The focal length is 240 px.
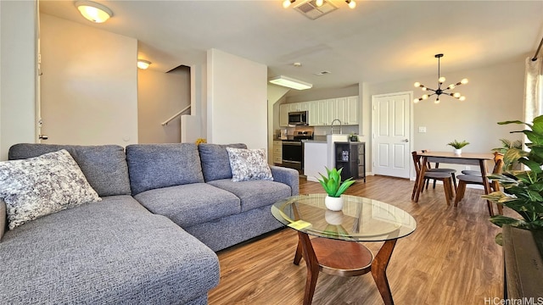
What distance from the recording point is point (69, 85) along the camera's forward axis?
2943 mm

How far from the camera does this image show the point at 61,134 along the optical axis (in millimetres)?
2926

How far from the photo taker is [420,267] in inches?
72.0

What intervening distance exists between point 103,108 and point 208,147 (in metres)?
1.62

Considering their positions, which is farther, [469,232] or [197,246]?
[469,232]

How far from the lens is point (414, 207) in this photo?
3.35 meters

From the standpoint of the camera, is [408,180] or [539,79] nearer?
[539,79]

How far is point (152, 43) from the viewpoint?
3.54 metres

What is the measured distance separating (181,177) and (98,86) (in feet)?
6.20

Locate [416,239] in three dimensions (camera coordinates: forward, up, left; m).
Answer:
(2.32, -0.84, -1.39)

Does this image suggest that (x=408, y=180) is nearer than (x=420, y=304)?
No

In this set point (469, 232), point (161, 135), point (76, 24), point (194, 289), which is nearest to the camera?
point (194, 289)

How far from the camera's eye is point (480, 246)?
7.17 feet

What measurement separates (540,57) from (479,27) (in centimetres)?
163

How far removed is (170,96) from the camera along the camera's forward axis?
523 centimetres

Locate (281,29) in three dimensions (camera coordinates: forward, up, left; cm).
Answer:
(302, 154, -12)

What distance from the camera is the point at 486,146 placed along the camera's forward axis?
4.60m

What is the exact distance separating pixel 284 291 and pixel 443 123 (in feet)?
17.1

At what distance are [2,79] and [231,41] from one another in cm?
239

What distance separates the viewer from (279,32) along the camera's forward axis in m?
3.12

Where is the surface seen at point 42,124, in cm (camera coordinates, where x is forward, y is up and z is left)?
(279, 33, 265)

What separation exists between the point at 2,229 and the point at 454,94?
573 centimetres

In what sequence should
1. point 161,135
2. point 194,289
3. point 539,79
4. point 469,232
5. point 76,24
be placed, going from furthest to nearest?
point 161,135, point 539,79, point 76,24, point 469,232, point 194,289
